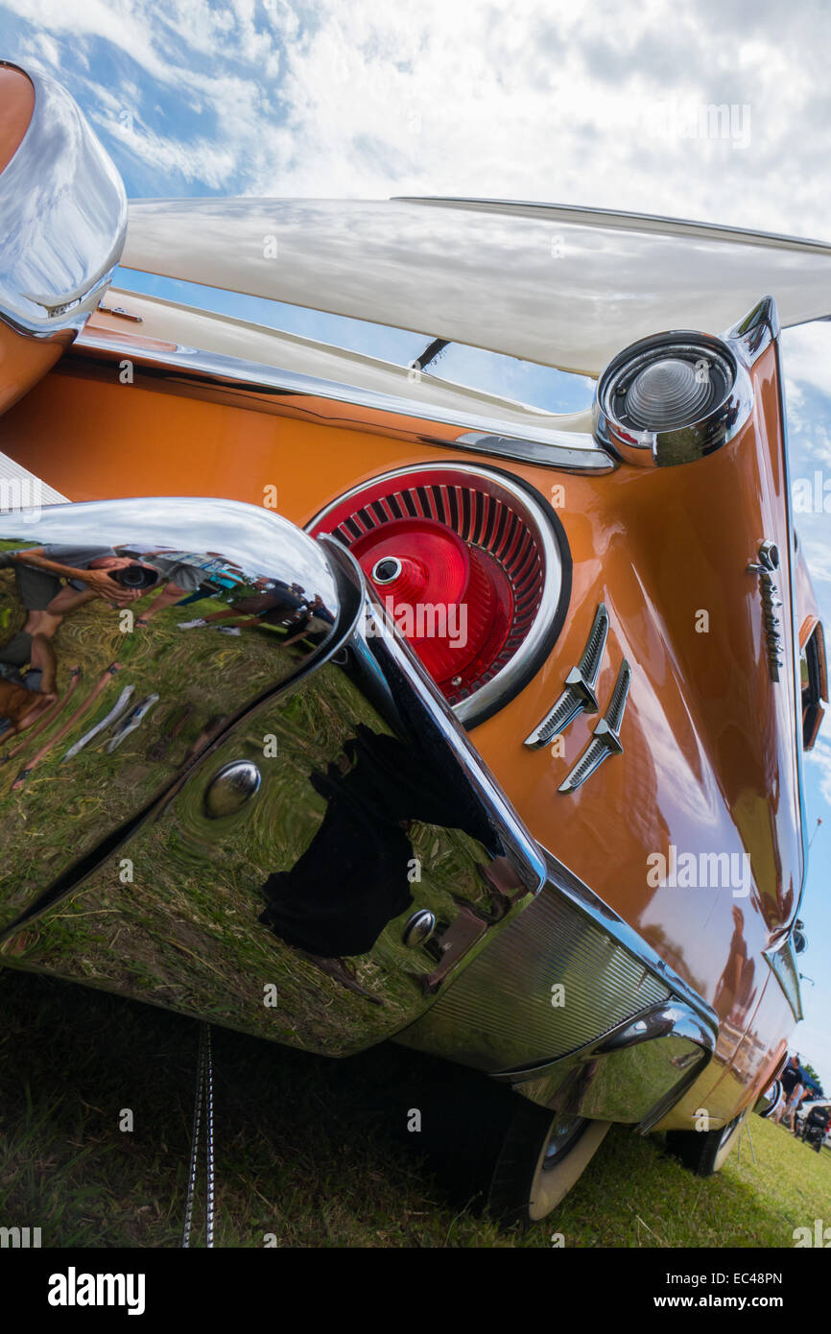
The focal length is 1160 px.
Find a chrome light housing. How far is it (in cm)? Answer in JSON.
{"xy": [671, 399], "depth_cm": 100.0}
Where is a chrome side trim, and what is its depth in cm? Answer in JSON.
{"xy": [366, 400], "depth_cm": 105.1}
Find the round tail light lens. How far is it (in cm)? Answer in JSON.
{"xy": [462, 574], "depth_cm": 91.6}
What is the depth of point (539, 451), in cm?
102.6
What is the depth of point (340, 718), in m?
0.645
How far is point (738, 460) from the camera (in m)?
1.009
